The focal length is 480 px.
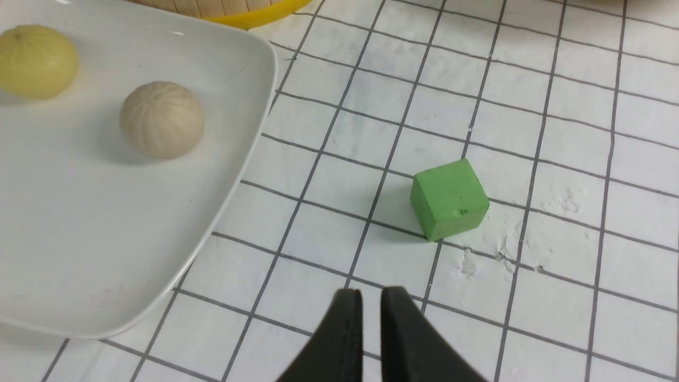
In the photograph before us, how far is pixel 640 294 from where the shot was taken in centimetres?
29.3

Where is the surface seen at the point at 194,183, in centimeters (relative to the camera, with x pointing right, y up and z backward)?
(-10.8, 1.1, -33.6)

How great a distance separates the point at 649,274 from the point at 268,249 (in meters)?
0.239

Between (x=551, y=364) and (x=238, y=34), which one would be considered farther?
(x=238, y=34)

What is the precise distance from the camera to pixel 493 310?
292 millimetres

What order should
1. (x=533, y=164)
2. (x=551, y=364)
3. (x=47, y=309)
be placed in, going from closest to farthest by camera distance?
(x=551, y=364)
(x=47, y=309)
(x=533, y=164)

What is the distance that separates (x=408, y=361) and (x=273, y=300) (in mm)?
229

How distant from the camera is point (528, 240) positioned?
312mm

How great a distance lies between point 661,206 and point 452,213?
0.150 metres

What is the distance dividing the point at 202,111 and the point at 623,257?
29.4cm

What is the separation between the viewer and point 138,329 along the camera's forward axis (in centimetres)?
29.5

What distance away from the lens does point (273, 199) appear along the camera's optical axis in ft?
1.095

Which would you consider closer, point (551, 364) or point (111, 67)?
point (551, 364)

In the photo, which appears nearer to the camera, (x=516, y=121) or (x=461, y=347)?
(x=461, y=347)

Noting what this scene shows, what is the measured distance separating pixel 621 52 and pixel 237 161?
0.311 metres

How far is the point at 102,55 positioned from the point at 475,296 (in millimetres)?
338

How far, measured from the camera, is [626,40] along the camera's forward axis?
1.278 feet

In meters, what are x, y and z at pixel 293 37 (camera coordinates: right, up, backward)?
(-0.048, 0.136, -0.405)

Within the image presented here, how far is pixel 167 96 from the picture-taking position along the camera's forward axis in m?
0.315

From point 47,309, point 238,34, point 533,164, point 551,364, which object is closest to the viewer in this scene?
point 551,364

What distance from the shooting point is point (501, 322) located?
0.289 m

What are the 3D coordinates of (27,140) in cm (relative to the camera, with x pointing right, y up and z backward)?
(-23.9, 4.4, -35.8)

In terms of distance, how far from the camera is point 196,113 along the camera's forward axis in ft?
1.073
